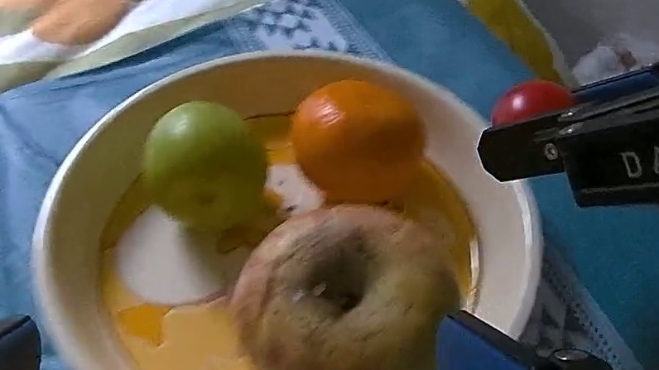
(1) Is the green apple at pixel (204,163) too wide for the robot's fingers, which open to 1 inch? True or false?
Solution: true
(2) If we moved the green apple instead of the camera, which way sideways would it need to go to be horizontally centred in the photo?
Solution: right
